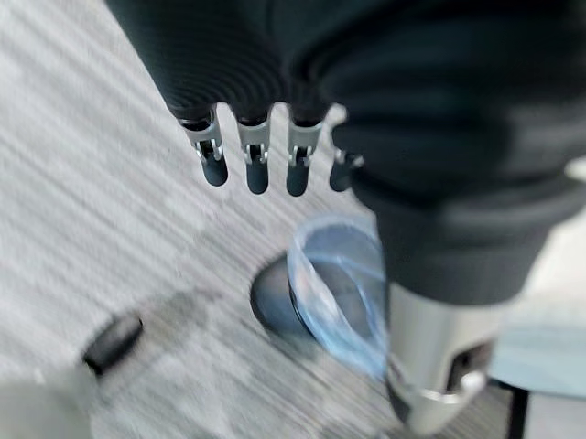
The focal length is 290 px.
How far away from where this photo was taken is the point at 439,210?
0.063 metres

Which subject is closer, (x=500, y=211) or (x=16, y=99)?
(x=500, y=211)

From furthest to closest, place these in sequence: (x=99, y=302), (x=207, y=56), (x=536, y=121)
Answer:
(x=99, y=302), (x=207, y=56), (x=536, y=121)

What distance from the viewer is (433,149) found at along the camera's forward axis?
57 millimetres

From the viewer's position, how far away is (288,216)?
0.725 meters

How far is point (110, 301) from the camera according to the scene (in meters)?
0.542

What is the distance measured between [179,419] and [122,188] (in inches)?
18.39

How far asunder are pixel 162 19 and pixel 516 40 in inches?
2.98

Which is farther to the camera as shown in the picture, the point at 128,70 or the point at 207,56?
the point at 128,70

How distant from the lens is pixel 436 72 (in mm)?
50

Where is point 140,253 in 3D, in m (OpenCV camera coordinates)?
(-0.319, 0.036, 0.576)

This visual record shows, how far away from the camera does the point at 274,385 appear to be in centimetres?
62.2

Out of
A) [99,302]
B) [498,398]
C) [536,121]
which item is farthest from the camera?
[498,398]

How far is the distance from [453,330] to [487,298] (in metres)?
0.014

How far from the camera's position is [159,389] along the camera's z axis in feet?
1.780

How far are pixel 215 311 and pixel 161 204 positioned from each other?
25.5 cm

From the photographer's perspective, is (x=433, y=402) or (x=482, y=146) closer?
(x=482, y=146)

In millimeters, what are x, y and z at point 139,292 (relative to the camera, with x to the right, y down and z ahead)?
(-313, 110, 563)

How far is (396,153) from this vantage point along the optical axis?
63 millimetres

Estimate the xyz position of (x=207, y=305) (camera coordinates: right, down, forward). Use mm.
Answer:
(-194, 146, 603)

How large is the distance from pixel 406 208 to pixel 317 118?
8.8cm

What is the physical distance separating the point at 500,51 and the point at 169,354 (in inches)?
25.34

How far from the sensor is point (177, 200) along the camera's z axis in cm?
62.2
